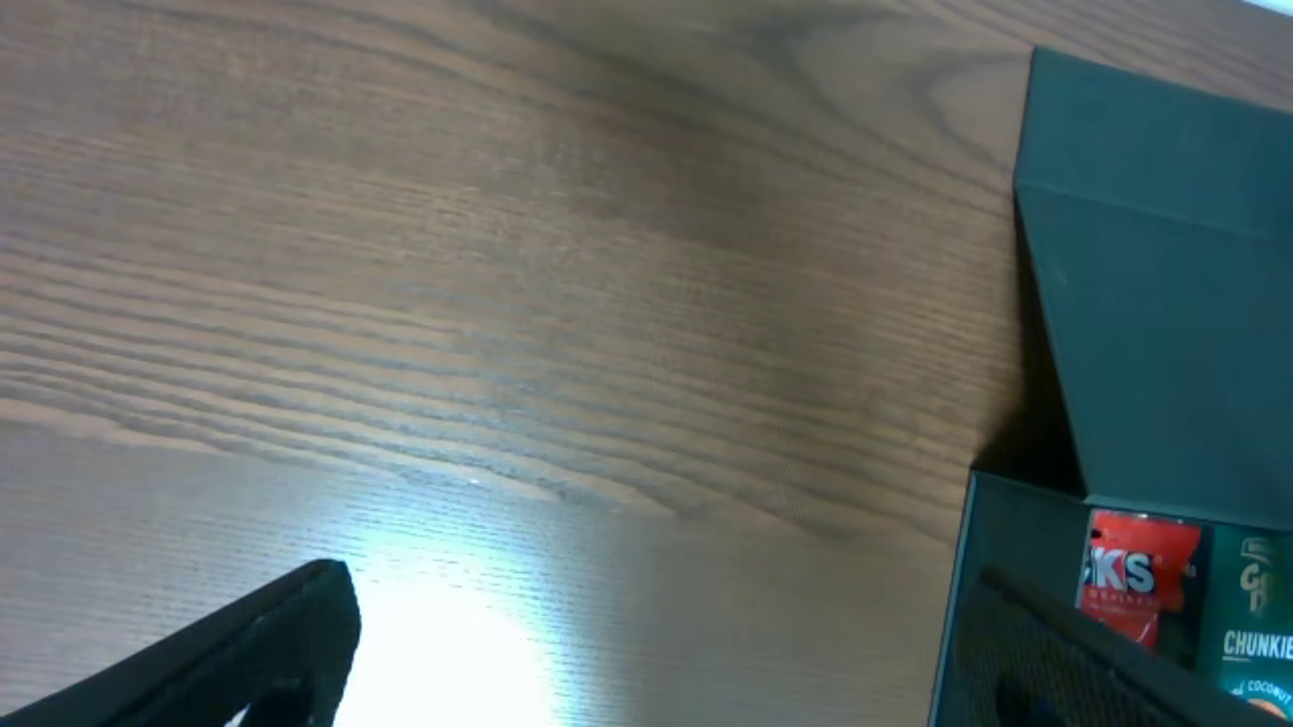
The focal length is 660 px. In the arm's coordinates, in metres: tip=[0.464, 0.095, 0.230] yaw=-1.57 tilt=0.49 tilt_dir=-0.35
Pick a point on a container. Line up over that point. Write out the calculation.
Container: at (1172, 263)
Spot straight below the gripper: (562, 431)
Offset right in the picture ≈ 0.340 m
Offset up in the picture ≈ 0.096 m
Picture right, in the arm's axes = (cos(yaw), sin(yaw)) = (cos(-1.57), sin(-1.57)) = (0.001, -1.000)
Picture up, in the arm's axes = (-sin(yaw), cos(yaw)) = (1.000, 0.001)
Move = offset right * picture right + offset up * picture up = 0.340 * (0.001, -1.000) + 0.096 * (1.000, 0.001) = (0.096, -0.340) m
New position = tip + move = (0.464, 0.095) + (0.096, -0.340) = (0.560, -0.245) m
Distance to move = sqrt(0.096^2 + (-0.340)^2) = 0.353 m
Already lined up (within 0.02 m)? 0.353 >= 0.02, so no
